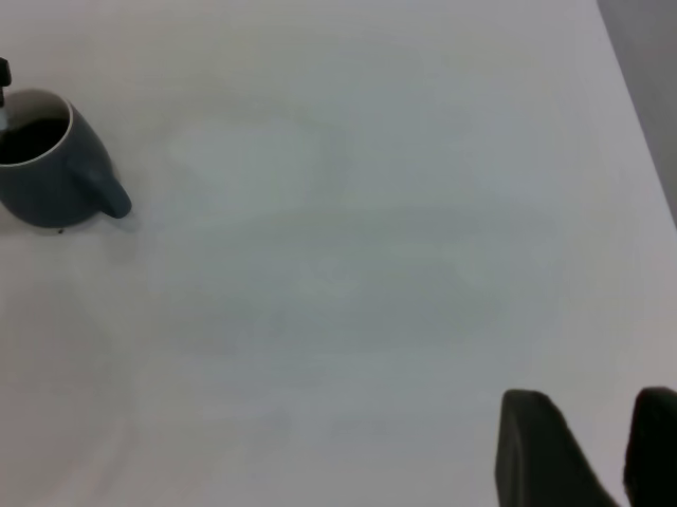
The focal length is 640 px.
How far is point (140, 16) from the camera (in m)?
0.673
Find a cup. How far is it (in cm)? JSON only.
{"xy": [65, 182], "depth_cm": 50.7}
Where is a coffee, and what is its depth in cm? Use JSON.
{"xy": [22, 145], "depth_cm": 52.0}
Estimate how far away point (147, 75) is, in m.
0.634
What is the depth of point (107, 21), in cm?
67.0
